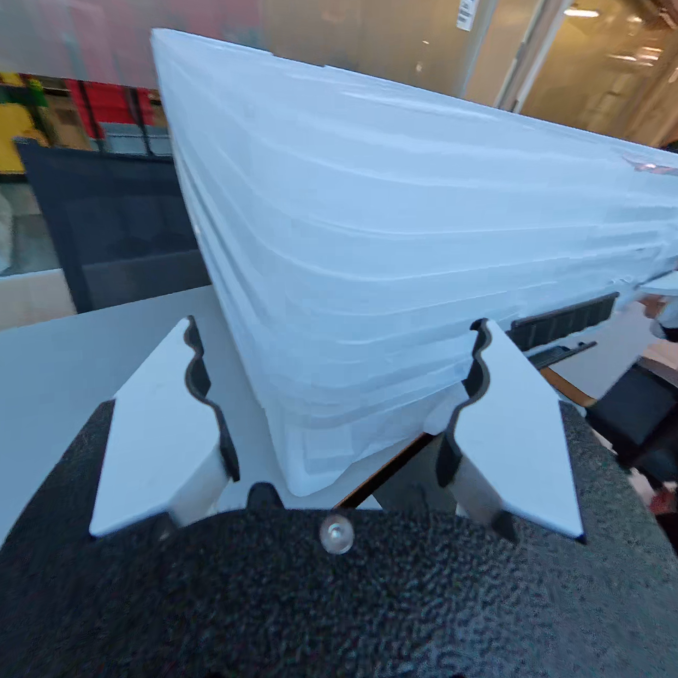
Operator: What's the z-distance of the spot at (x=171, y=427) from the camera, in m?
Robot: 0.073 m
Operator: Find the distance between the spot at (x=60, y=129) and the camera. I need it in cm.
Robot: 235.9 cm
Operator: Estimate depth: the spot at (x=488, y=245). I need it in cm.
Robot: 11.2 cm
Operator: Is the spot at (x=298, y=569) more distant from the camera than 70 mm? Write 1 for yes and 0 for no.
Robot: 0
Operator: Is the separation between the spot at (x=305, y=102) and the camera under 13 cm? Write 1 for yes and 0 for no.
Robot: 1
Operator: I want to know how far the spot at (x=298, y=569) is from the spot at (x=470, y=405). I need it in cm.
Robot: 5.9 cm
